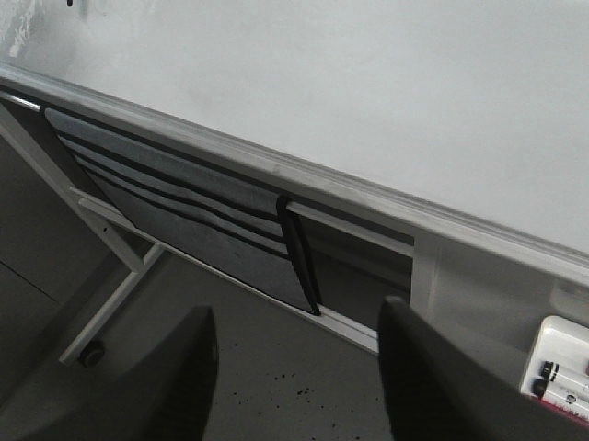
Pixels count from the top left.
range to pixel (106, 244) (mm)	1128
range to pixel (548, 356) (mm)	358
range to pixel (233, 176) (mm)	478
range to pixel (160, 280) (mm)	1255
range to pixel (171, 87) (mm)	367
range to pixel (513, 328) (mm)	412
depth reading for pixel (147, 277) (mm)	1236
